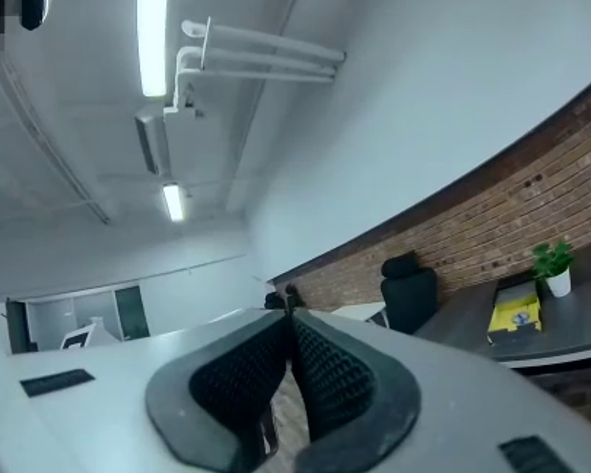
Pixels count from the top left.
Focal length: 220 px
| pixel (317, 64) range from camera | 146 centimeters |
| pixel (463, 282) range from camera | 128 centimeters |
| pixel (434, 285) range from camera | 135 centimeters |
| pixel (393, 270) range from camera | 164 centimeters |
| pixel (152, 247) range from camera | 377 centimeters |
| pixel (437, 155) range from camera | 112 centimeters |
